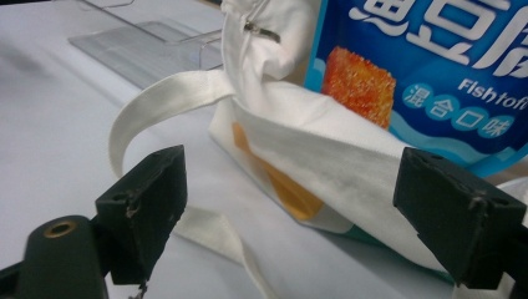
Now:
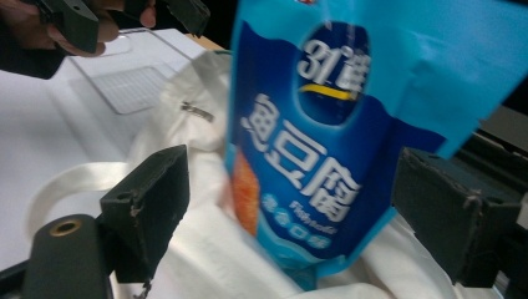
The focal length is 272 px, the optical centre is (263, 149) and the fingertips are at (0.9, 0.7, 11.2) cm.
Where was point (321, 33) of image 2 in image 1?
out of view
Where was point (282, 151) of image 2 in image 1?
[436, 22]
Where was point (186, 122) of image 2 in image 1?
[252, 46]
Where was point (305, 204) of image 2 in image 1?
[485, 78]
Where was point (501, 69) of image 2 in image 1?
out of view
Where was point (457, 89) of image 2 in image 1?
out of view
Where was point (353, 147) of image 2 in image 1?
out of view
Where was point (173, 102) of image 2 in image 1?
[237, 20]
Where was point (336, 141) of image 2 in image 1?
out of view
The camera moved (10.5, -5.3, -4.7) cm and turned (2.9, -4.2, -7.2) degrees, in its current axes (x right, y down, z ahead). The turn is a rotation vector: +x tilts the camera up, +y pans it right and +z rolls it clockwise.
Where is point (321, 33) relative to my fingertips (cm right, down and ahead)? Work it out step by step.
In image 1: out of view, so can't triangulate
Depth ≈ 16.3 cm
Right of the camera = (x - centre x) · depth / focal length = (321 - 263) · 16.3 / 272 = 3.5 cm
Down from the camera = (y - centre y) · depth / focal length = (33 - 149) · 16.3 / 272 = -7.0 cm
From the fingertips = (right, down, depth) - fingertips = (3.5, -7.0, 16.3) - (0.9, 0.7, 11.2) = (2.6, -7.7, 5.1) cm
Between the fingers? no
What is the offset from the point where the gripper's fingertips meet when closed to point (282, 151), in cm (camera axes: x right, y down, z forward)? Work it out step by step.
In image 1: (436, 22)
Lens distortion: small
Corrected for the turn = (436, 22) rotated by (-2.9, 4.2, 7.2) degrees = (476, 57)
Parallax in x = 476 - 282 = 194 px
Pixels from centre = 476 - 263 = 213 px
Depth = (focal length · move right - pixels from centre · move ahead) / parallax = (272 · 10.5 - 213 · (-4.7)) / 194 = (2856 - (-1001.1)) / 194 = 3857.1 / 194 = 19.9 cm
Right of the camera = (x - centre x) · depth / focal length = (282 - 263) · 19.9 / 272 = 1.4 cm
Down from the camera = (y - centre y) · depth / focal length = (151 - 149) · 19.9 / 272 = 0.1 cm
From the fingertips = (right, down, depth) - fingertips = (1.4, 0.1, 19.9) - (0.9, 0.7, 11.2) = (0.5, -0.6, 8.7) cm
Between the fingers? no
